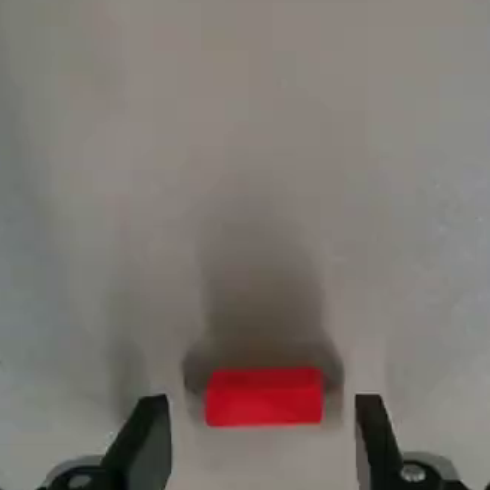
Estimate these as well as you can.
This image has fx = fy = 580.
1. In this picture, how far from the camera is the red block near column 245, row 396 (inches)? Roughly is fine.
6 in
